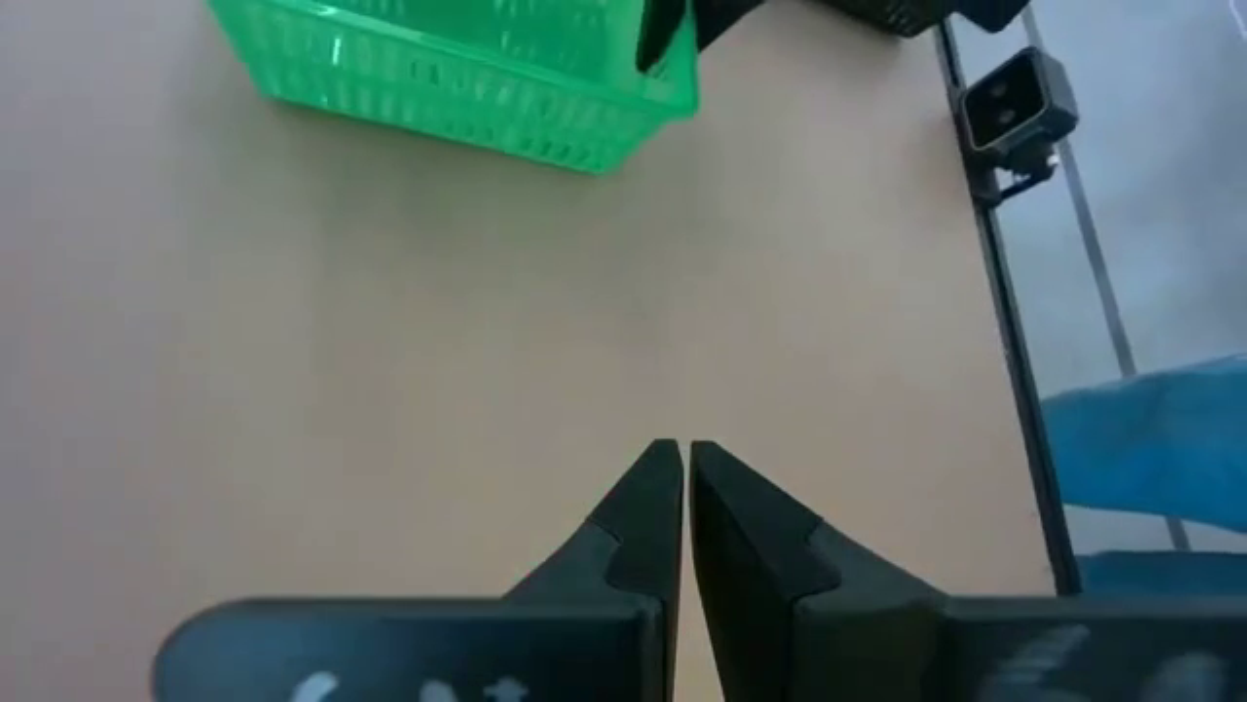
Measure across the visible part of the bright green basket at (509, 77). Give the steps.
True span: about 14.6 cm
Edges: (258, 85), (696, 85)
Span in the image = 696 - 258 = 438 px
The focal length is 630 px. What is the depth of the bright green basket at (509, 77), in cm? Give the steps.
Depth = focal length * true span / span in the image = 630 * 14.6 / 438 = 21.0 cm
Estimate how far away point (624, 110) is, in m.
0.21
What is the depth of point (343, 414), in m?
0.20
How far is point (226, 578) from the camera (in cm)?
17.9
